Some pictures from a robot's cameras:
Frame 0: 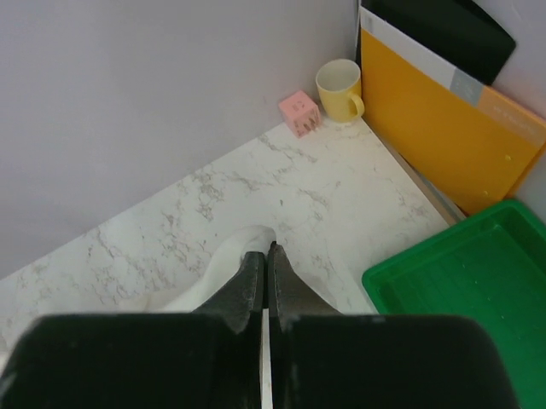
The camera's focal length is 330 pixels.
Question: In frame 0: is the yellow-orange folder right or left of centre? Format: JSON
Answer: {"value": "right"}

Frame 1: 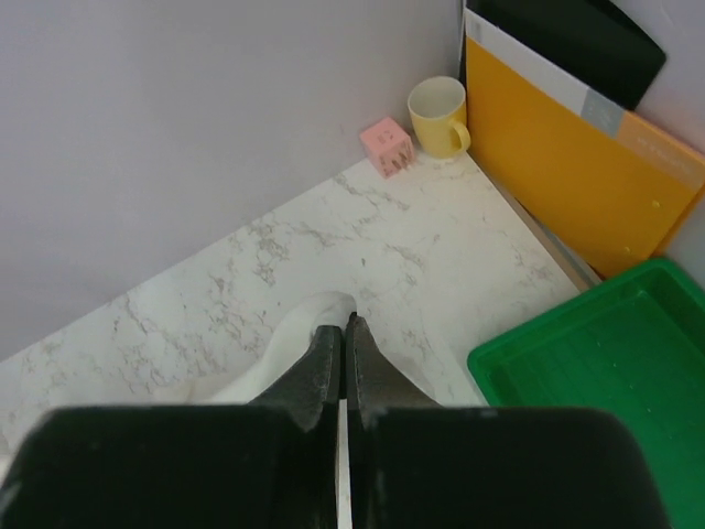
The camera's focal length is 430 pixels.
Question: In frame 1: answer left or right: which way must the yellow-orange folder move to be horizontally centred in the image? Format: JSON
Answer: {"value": "left"}

